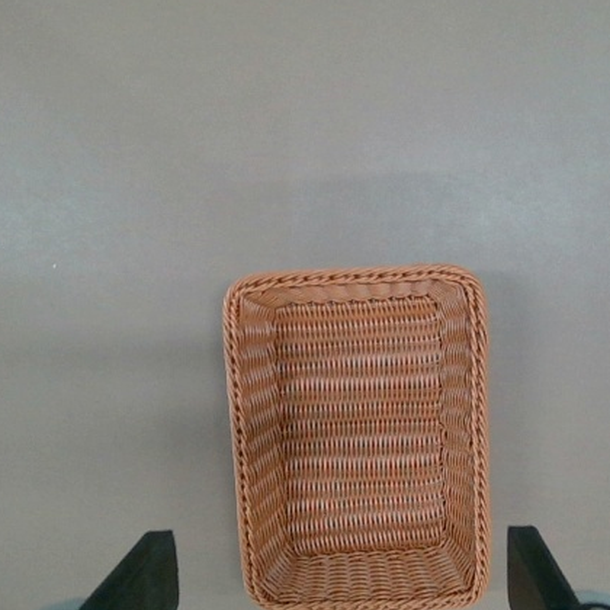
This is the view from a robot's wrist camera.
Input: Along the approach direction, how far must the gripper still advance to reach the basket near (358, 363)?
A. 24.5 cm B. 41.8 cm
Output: B. 41.8 cm
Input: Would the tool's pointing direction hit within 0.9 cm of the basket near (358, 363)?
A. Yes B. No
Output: B. No
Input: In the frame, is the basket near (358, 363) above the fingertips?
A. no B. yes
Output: B. yes
